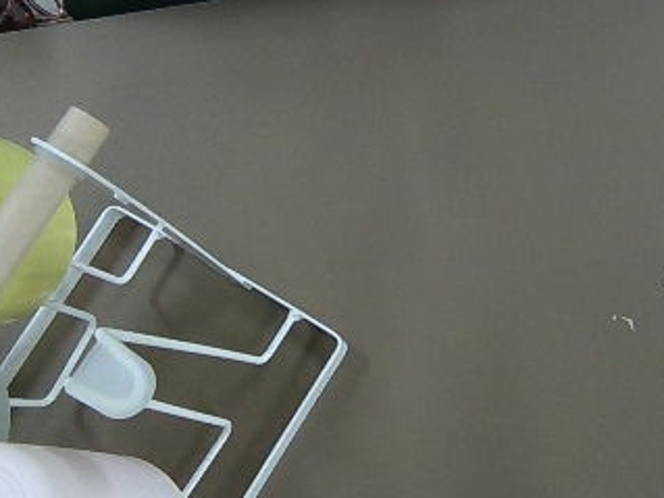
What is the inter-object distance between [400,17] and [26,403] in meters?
0.253

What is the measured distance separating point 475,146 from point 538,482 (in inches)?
6.27

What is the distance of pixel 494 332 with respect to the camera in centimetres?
43.7

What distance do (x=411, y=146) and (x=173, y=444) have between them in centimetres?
17.6

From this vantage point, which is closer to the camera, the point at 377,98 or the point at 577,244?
the point at 577,244

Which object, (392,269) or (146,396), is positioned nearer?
(146,396)

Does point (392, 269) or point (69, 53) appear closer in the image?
point (392, 269)

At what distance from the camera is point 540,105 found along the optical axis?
46.2 cm

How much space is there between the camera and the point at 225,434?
1.458 feet

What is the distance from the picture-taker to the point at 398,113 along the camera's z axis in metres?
0.474

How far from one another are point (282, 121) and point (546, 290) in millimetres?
155

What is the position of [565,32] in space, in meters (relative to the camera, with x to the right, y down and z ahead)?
(0.115, -0.107, 0.469)

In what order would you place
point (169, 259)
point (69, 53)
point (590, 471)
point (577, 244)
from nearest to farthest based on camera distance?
point (590, 471) < point (577, 244) < point (169, 259) < point (69, 53)

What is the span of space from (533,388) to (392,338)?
6.8cm

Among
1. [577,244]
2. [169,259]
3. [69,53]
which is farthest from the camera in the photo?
[69,53]

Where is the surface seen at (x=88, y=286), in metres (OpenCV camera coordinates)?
(-0.115, 0.018, 0.480)

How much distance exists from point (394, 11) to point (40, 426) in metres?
0.261

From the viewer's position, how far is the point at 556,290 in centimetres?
43.7

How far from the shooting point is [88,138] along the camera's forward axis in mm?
302

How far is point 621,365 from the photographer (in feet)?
1.387

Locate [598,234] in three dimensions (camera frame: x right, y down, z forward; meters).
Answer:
(0.124, -0.007, 0.440)

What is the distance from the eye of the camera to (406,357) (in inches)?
17.40

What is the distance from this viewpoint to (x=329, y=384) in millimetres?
446
